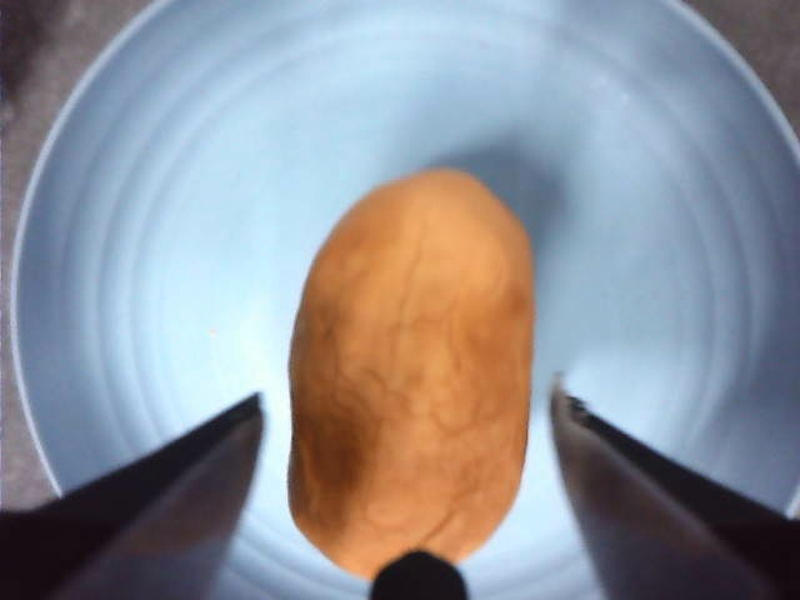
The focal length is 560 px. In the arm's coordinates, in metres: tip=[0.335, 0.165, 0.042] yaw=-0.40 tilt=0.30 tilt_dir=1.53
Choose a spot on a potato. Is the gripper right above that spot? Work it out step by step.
Potato: at (413, 426)
Where the gripper would land: (409, 407)
Error right in the image ≈ 0.003 m
Error up in the image ≈ 0.005 m, ignoring height (the point only appears below the landing spot because of the viewpoint)
Image right, in the arm's axes = (cos(yaw), sin(yaw)) = (cos(-0.40), sin(-0.40)) = (0.921, -0.389)
Image up, in the arm's axes = (-sin(yaw), cos(yaw)) = (0.389, 0.921)
Move = error right · image right + error up · image up = 0.003 · (0.921, -0.389) + 0.005 · (0.389, 0.921) = (0.005, 0.003) m
New position = tip + move = (0.335, 0.165) + (0.005, 0.003) = (0.340, 0.168) m
Distance to move = √(0.005² + 0.003²) = 0.006 m
Lined up (within 0.02 m)? 0.006 < 0.02, so yes
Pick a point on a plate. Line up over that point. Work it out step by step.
Plate: at (151, 250)
Where the gripper would land: (409, 407)
Error right in the image ≈ -0.074 m
Error up in the image ≈ 0.035 m
Image right, in the arm's axes = (cos(yaw), sin(yaw)) = (cos(-0.40), sin(-0.40)) = (0.921, -0.389)
Image up, in the arm's axes = (-sin(yaw), cos(yaw)) = (0.389, 0.921)
Move = error right · image right + error up · image up = -0.074 · (0.921, -0.389) + 0.035 · (0.389, 0.921) = (-0.055, 0.061) m
New position = tip + move = (0.335, 0.165) + (-0.055, 0.061) = (0.280, 0.226) m
Distance to move = √((-0.055)² + 0.061²) = 0.082 m
Lined up to begin with (within 0.02 m)? 0.082 ≥ 0.02, so no
